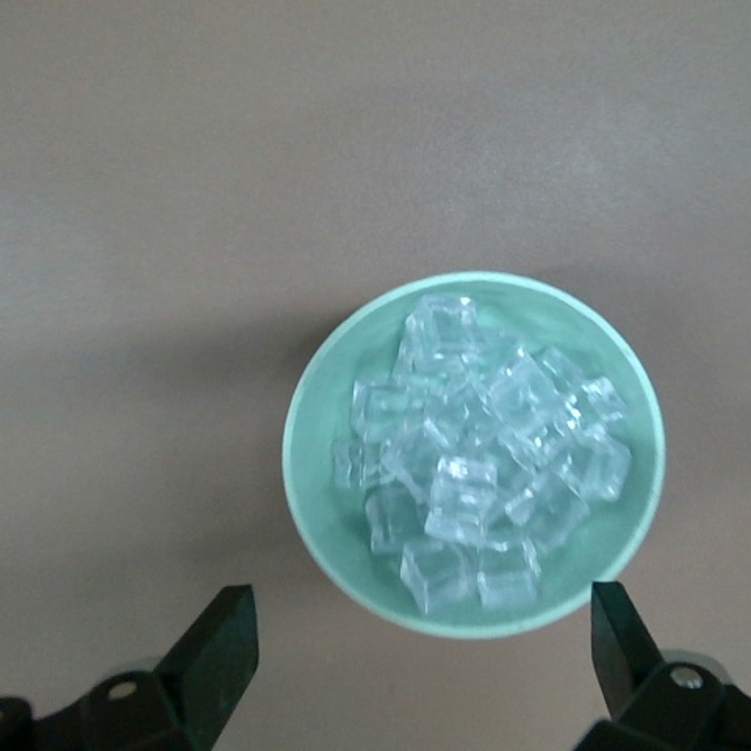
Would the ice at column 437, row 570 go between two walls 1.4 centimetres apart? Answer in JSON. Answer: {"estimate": false}
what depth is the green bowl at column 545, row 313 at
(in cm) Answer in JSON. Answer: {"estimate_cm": 20.9}
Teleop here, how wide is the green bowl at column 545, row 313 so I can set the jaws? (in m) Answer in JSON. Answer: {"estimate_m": 0.132}
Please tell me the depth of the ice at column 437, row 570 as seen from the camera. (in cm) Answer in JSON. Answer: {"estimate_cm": 23.3}
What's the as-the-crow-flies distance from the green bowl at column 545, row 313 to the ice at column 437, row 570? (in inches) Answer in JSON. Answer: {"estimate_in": 4.2}
